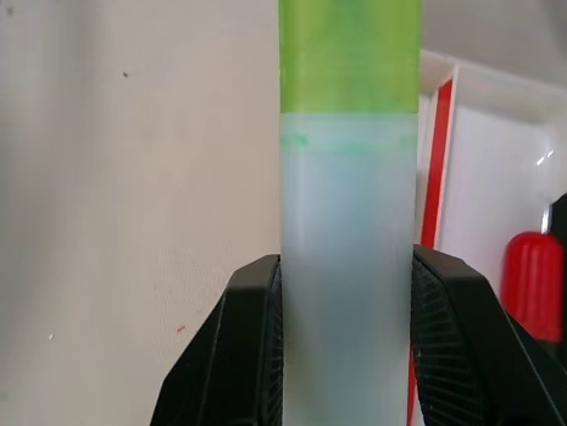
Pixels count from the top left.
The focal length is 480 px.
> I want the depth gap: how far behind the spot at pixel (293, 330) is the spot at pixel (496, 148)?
3 inches.
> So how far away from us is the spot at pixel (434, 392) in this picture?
3 inches.
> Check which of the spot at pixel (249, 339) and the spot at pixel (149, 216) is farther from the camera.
The spot at pixel (149, 216).
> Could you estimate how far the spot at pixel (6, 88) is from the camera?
6 inches.
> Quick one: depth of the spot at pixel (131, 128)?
6 inches.
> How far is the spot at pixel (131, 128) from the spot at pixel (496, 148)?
5 inches.
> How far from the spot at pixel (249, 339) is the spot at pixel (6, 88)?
5 inches.
